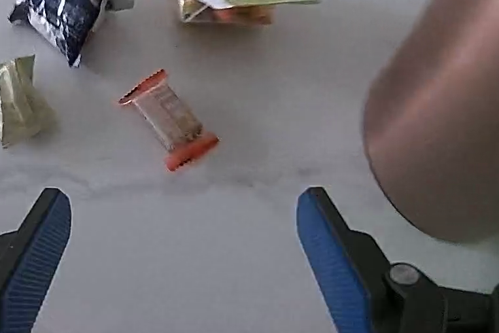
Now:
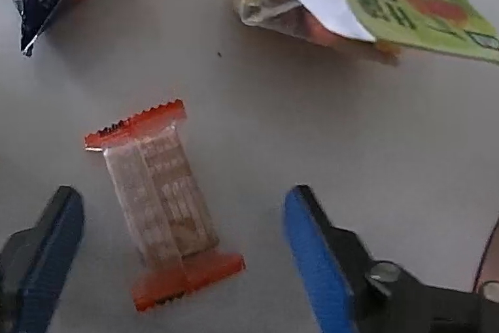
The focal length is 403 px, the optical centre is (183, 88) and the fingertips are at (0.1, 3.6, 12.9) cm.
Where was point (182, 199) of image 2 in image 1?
[177, 109]
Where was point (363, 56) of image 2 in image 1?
[250, 23]
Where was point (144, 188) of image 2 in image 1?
[157, 108]
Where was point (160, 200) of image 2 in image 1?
[167, 112]
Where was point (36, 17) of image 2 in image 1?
[76, 48]
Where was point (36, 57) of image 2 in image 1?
[78, 69]
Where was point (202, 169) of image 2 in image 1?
[183, 98]
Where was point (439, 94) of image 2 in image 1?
[309, 35]
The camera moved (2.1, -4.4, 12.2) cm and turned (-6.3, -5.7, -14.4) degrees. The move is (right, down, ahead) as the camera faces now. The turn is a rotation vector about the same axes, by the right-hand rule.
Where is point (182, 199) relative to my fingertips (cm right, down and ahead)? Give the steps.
Same point in image 1: (177, 109)
Lens distortion: small
Without the rotation = (177, 109) rotated by (6.3, 5.7, 14.4) degrees = (217, 68)
Parallax in y = 68 − 199 = -131 px
Pixels from centre = 68 − 88 = -20 px
Depth = (focal length × move down − pixels from centre × move ahead) ÷ parallax = (403 × (-4.4) − (-20) × 12.2) ÷ (-131) = (-1773.2 − (-244)) ÷ (-131) = -1529.2 ÷ (-131) = 11.7 cm
Right of the camera = (x − centre x) × depth ÷ focal length = (182 − 183) × 11.7 ÷ 403 = 0.0 cm
Down from the camera = (y − centre y) × depth ÷ focal length = (199 − 88) × 11.7 ÷ 403 = 3.2 cm
From the fingertips = (right, down, depth) − fingertips = (0.0, 3.2, 11.7) − (0.1, 3.6, 12.9) = (-0.1, -0.4, -1.2) cm
Would closing now pinch that exact spot? yes
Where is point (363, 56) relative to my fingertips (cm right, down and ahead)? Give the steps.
Same point in image 1: (250, 23)
Lens distortion: large, but it mostly cancels out here
Without the rotation = (250, 23) rotated by (6.3, 5.7, 14.4) degrees = (314, 0)
Parallax in y = 0 − 56 = -56 px
Pixels from centre = 0 − 88 = -88 px
Depth = (focal length × move down − pixels from centre × move ahead) ÷ parallax = (403 × (-4.4) − (-88) × 12.2) ÷ (-56) = (-1773.2 − (-1073.6)) ÷ (-56) = -699.6 ÷ (-56) = 12.5 cm
Right of the camera ≈ 6.0 cm
Down from the camera ≈ -1.1 cm
From the fingertips = (right, down, depth) − fingertips = (6.0, -1.1, 12.5) − (0.1, 3.6, 12.9) = (5.9, -4.7, -0.4) cm
Would closing now pinch that exact spot? no
